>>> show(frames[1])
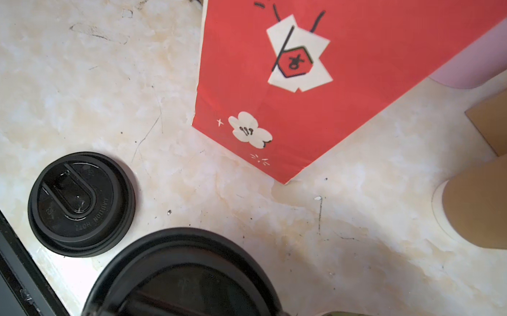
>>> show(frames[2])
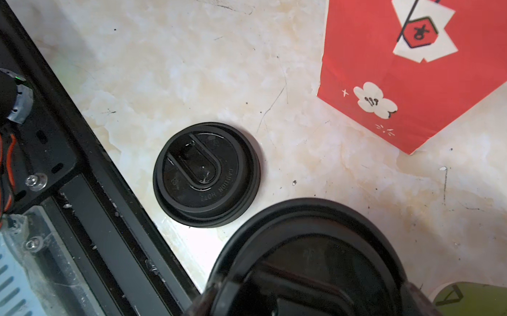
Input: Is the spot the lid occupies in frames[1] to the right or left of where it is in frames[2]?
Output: left
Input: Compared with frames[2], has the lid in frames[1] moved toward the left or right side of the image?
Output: left
